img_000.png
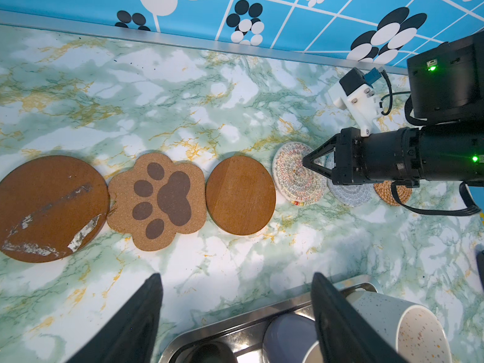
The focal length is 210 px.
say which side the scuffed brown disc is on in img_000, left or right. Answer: left
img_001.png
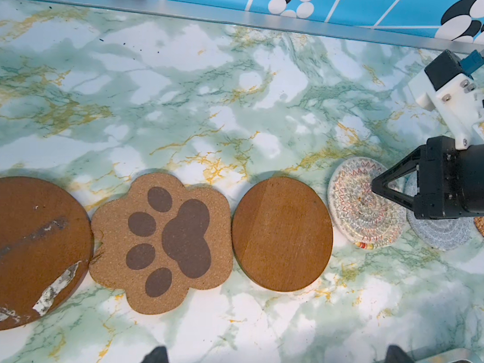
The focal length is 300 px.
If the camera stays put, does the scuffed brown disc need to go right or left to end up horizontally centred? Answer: right
